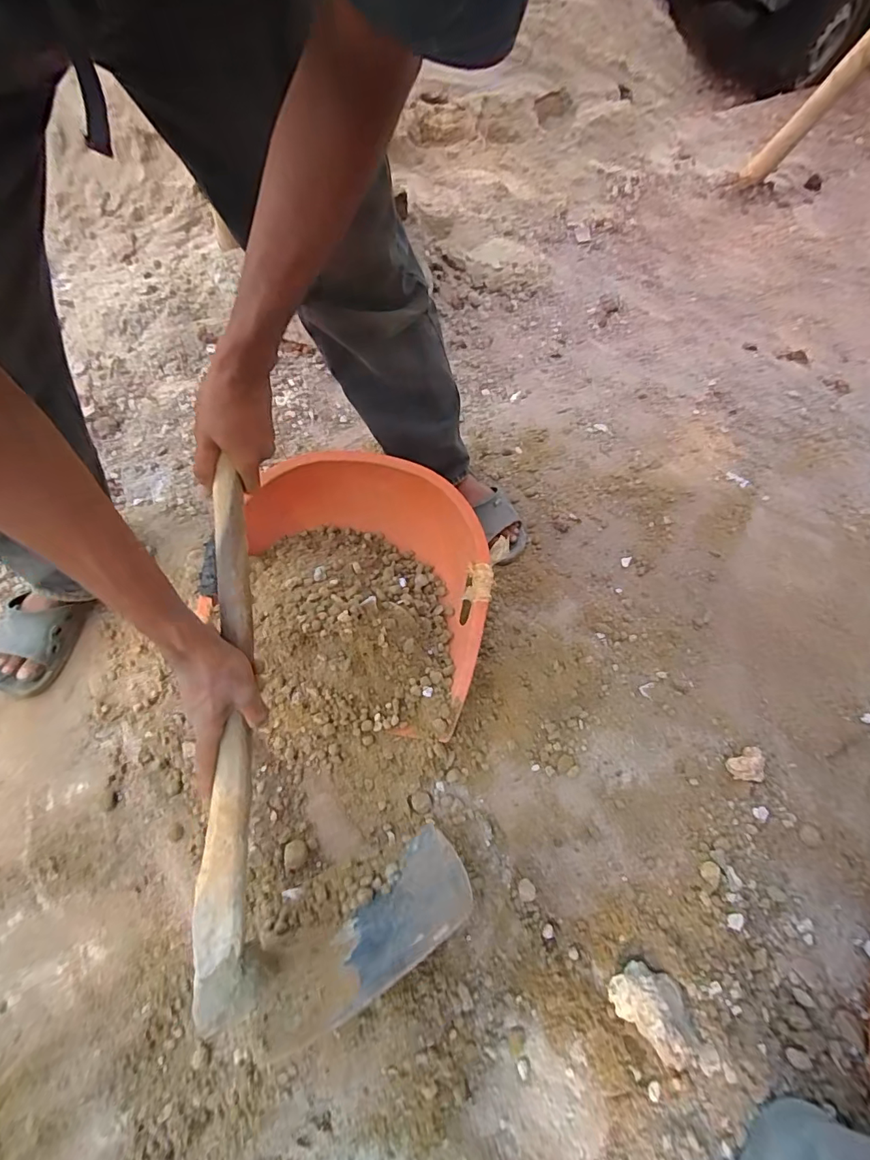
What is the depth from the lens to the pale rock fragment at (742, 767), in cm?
74.8
